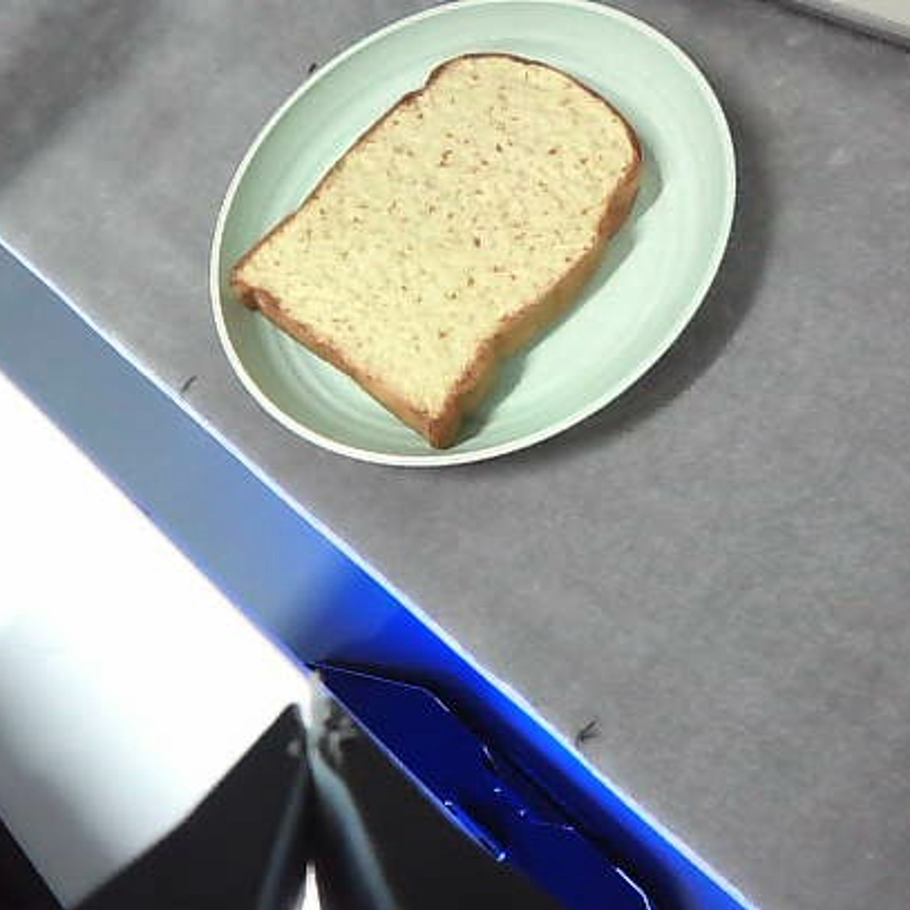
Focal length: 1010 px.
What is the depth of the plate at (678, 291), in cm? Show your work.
True size ≈ 19.9 cm
Opposite edges: (226, 352), (720, 105)
Size in the image = √((720 - 226)² + (352 - 105)²) = 552 px
Depth = focal length × true size / size in the image = 1010 × 19.9 / 552 = 36.4 cm
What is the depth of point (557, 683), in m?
0.341
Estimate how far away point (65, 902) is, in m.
0.385
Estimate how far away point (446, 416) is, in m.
0.361
